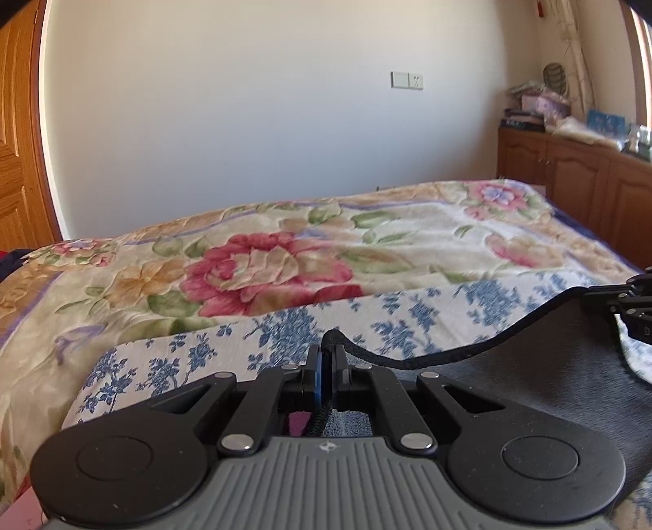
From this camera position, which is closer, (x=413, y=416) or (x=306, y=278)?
(x=413, y=416)

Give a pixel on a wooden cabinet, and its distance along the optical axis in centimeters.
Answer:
(579,171), 92.7 centimeters

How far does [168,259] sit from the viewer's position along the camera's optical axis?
0.511 meters

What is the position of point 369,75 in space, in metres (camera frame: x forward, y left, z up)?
(1.197, -0.192, 0.992)

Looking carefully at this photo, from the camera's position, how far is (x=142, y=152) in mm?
1168

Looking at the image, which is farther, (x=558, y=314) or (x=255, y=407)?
(x=558, y=314)

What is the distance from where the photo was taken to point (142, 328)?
31.3 centimetres

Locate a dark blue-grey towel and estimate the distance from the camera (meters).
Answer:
(542, 367), 0.187 meters

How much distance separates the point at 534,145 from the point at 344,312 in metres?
1.516

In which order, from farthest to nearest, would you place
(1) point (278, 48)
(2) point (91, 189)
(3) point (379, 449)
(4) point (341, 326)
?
(2) point (91, 189) > (1) point (278, 48) > (4) point (341, 326) > (3) point (379, 449)

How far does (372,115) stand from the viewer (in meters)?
1.300

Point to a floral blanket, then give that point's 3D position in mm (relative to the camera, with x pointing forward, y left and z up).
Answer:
[285,253], at (503, 73, 49)

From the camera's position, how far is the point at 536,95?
1.089 metres

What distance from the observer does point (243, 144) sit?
127.0cm

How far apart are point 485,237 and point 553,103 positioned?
4.324ft

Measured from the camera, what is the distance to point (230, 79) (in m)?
1.105

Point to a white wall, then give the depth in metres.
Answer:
[245, 122], 1.220 metres

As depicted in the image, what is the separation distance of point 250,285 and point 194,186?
1147 mm

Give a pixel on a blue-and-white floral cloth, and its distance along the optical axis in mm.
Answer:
(408, 318), 302 mm

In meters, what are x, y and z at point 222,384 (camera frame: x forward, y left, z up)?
(0.086, 0.033, -0.031)

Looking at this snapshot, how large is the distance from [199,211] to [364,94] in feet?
3.230

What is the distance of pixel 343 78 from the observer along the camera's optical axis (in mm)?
1192
